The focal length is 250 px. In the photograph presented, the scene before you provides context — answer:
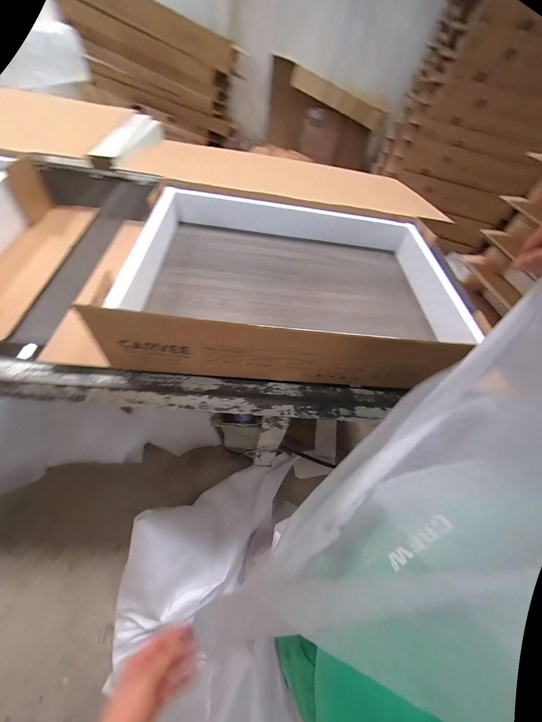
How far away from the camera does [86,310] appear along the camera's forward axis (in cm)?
43.0

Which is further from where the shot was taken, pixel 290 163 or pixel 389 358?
pixel 290 163

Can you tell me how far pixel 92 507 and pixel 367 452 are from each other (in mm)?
1214

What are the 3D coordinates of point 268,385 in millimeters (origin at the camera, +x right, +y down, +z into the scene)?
(-7, 61, 618)

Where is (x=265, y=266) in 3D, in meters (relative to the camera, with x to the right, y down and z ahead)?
(-0.016, -0.292, 0.786)

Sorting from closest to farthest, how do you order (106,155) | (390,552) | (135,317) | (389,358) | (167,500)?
(390,552) < (135,317) < (389,358) < (167,500) < (106,155)

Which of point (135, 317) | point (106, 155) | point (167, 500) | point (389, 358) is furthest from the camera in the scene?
point (106, 155)

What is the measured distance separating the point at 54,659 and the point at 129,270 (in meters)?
1.282

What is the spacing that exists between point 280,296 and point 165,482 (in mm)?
1001

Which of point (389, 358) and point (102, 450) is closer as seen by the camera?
point (389, 358)

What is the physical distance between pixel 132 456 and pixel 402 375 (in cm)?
117.2

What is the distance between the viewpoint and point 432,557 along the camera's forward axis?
0.674ft

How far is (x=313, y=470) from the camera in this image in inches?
49.15

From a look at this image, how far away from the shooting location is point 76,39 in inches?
63.51

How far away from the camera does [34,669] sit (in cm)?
81.6

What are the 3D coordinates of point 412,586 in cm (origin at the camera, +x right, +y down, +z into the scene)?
(10.7, 17.1, 19.2)

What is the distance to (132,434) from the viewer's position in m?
1.149

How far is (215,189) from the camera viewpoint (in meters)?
0.791

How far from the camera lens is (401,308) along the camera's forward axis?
0.768m

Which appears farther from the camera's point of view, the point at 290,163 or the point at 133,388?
the point at 290,163

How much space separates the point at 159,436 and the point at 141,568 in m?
0.487

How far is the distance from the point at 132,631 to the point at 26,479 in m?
0.748

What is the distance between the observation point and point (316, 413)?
0.653m
